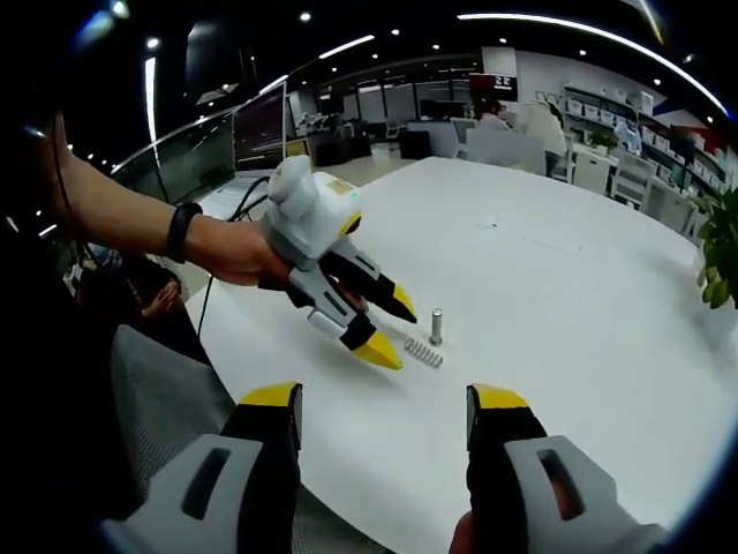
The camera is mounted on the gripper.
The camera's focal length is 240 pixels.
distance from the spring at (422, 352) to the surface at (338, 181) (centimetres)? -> About 22.0 cm.
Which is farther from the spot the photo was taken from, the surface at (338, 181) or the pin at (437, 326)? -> The pin at (437, 326).
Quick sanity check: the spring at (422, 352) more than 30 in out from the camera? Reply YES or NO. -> NO.
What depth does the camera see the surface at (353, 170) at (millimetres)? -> About 4059 mm.
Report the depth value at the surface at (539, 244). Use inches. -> About 17.1 in.
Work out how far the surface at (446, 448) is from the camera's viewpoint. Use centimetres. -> About 19.8 cm.
